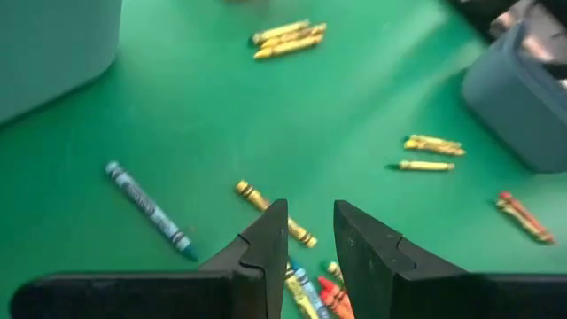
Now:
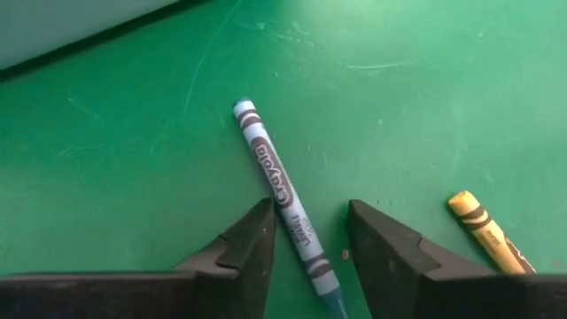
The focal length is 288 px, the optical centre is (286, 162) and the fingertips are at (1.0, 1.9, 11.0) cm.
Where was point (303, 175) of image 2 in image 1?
[157, 194]
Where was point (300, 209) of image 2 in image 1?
[161, 212]
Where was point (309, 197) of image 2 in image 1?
[164, 203]
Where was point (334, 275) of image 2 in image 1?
[187, 238]
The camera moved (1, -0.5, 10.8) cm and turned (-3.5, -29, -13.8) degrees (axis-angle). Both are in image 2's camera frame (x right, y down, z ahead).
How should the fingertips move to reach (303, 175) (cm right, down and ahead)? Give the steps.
Same point in image 1: (157, 194)
Lens distortion: small
Without the rotation = (157, 194) rotated by (3.5, 29, 13.8) degrees = (308, 162)
Parallax in y = 162 − 175 = -13 px
Pixels from centre = 162 − 162 = 0 px
Depth = (focal length × move down − pixels from centre × move ahead) / parallax = (288 × (-0.5) − 0 × 10.8) / (-13) = (-144 − 0) / (-13) = -144 / (-13) = 11.1 cm
Right of the camera = (x − centre x) × depth / focal length = (303 − 286) × 11.1 / 288 = 0.7 cm
Down from the camera = (y − centre y) × depth / focal length = (175 − 162) × 11.1 / 288 = 0.5 cm
From the fingertips = (right, down, depth) − fingertips = (0.7, 0.5, 11.1) − (1.0, 1.9, 11.0) = (-0.3, -1.4, 0.1) cm
Between the fingers? maybe
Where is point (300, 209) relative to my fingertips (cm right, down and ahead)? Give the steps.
Same point in image 1: (161, 212)
Lens distortion: small
Without the rotation = (161, 212) rotated by (3.5, 29, 13.8) degrees = (308, 179)
Parallax in y = 179 − 209 = -30 px
Pixels from centre = 179 − 162 = 17 px
Depth = (focal length × move down − pixels from centre × move ahead) / parallax = (288 × (-0.5) − 17 × 10.8) / (-30) = (-144 − 183.6) / (-30) = -327.6 / (-30) = 10.9 cm
Right of the camera = (x − centre x) × depth / focal length = (300 − 286) × 10.9 / 288 = 0.5 cm
Down from the camera = (y − centre y) × depth / focal length = (209 − 162) × 10.9 / 288 = 1.8 cm
From the fingertips = (right, down, depth) − fingertips = (0.5, 1.8, 10.9) − (1.0, 1.9, 11.0) = (-0.5, -0.1, -0.1) cm
Between the fingers? yes
